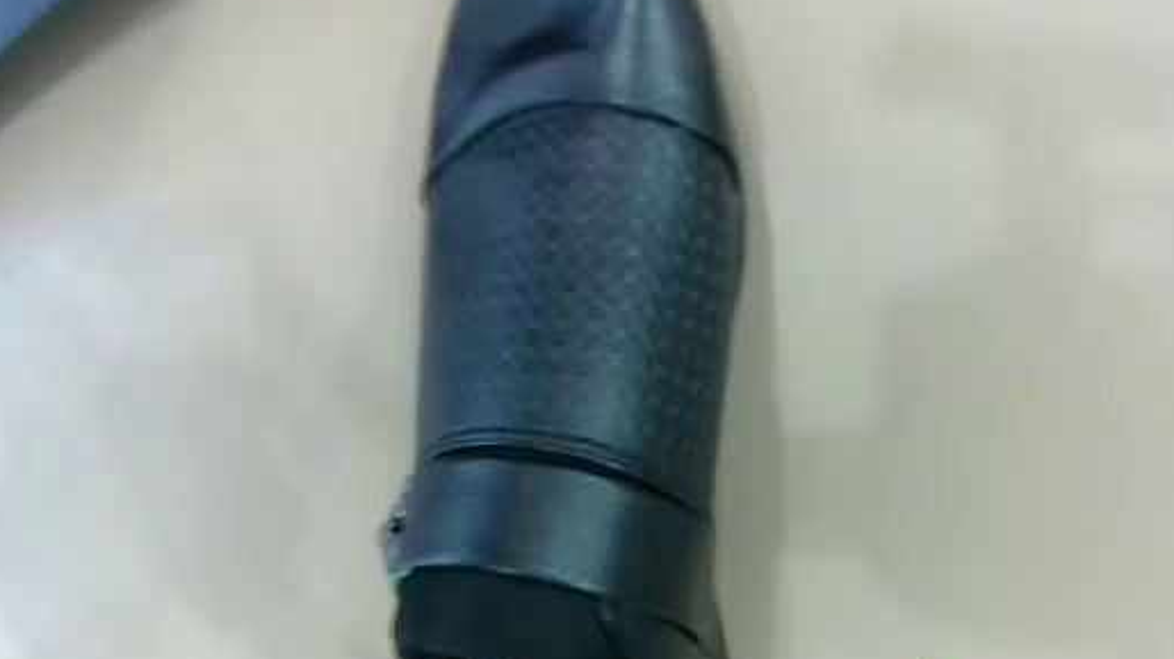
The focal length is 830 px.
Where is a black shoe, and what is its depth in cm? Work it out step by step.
Pixel: (584, 249)
Endpoints: (420, 416), (719, 423)
Apparent span = √((719 − 420)² + (423 − 416)²) = 299 px
Real span ≈ 6.5 cm
Depth = focal length × real span ÷ apparent span = 830 × 6.5 ÷ 299 = 18.0 cm
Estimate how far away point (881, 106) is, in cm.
19.0
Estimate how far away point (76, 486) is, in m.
0.33
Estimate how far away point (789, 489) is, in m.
0.23
